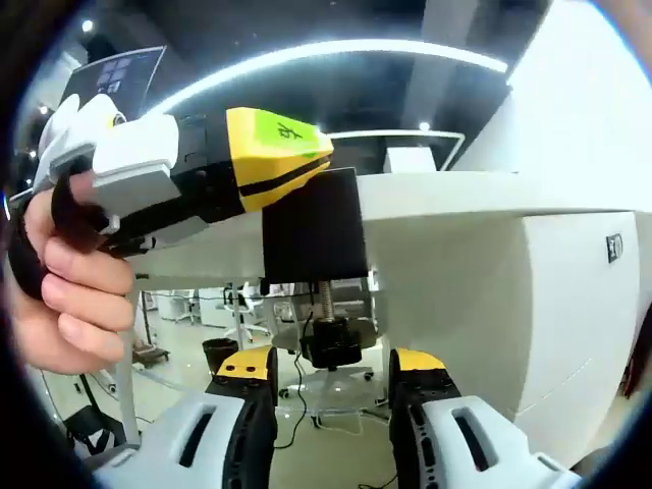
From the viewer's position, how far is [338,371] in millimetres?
1180

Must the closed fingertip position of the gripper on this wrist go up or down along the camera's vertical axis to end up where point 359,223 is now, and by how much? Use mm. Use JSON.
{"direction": "up", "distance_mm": 66}

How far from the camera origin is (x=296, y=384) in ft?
3.56

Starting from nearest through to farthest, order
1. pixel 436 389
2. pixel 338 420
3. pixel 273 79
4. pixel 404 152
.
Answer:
pixel 436 389, pixel 338 420, pixel 273 79, pixel 404 152

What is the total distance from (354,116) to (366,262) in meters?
3.23

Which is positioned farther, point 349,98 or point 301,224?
point 349,98

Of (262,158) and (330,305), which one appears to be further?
(330,305)

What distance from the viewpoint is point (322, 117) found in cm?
269.0

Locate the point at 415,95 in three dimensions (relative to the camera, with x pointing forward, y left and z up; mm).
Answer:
(2254, -1066, 2039)

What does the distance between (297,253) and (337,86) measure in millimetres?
2830

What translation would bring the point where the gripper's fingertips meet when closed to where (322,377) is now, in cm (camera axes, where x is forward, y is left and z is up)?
(99.0, 9.5, -73.6)

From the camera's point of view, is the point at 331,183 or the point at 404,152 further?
the point at 404,152

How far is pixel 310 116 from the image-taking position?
2.63m

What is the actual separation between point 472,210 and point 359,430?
3.234ft

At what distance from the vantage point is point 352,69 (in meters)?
1.88

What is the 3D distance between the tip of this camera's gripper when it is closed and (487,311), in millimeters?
123

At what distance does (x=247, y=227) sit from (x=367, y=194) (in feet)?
0.22

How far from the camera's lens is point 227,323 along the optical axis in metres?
2.17

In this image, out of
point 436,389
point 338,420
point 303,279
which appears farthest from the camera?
point 338,420

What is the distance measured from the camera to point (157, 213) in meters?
0.06

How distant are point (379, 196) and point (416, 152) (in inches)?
138.64

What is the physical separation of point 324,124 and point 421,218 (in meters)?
3.26

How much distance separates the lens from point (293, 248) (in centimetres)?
10.1

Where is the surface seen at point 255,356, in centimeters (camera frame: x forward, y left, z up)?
(8.8, 3.9, -5.3)

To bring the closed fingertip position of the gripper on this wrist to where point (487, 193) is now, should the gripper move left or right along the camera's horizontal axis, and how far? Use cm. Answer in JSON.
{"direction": "right", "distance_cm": 7.6}

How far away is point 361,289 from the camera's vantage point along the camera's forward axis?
1.29 m

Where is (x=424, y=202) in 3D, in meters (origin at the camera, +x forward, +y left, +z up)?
(0.102, -0.045, 0.022)
